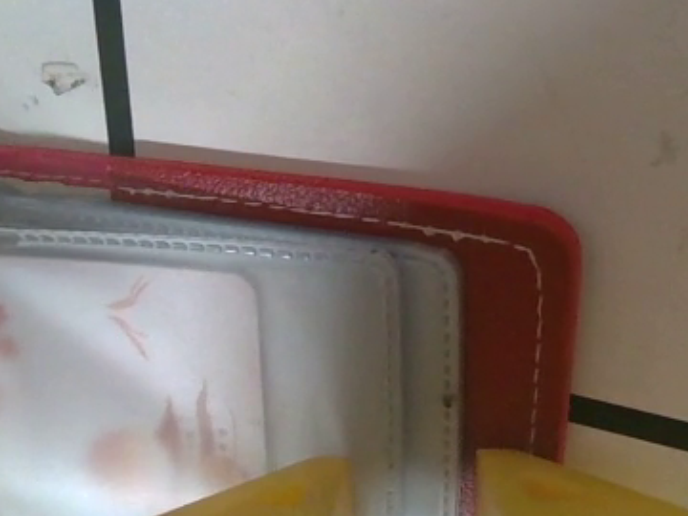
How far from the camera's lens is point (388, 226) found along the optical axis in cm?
8.2

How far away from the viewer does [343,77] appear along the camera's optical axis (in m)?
0.081

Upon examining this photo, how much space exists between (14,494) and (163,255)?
48 millimetres

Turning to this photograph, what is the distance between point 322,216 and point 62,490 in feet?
0.191

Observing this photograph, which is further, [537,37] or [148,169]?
[148,169]

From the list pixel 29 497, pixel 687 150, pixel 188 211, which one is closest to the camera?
pixel 687 150

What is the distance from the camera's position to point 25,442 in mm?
109

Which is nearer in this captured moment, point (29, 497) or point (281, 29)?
point (281, 29)

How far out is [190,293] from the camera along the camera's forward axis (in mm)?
91

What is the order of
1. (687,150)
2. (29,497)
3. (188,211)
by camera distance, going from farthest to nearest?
(29,497), (188,211), (687,150)

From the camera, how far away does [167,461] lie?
0.103 metres

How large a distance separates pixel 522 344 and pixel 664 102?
0.096 ft

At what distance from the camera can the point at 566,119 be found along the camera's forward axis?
73 millimetres

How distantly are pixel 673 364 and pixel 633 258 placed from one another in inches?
0.51

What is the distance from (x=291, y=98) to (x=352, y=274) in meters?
0.021

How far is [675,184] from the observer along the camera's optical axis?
7.1 cm

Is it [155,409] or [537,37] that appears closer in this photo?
[537,37]

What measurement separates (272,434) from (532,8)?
5.8 centimetres

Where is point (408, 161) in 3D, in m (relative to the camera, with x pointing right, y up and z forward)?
(0.007, 0.011, 0.082)

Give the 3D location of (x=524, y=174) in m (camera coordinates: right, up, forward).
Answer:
(0.019, 0.009, 0.077)

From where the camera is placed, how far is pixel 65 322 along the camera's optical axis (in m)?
0.099

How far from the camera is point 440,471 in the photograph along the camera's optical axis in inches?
3.55

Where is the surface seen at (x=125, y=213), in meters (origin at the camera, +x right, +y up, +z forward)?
(-0.026, 0.006, 0.092)
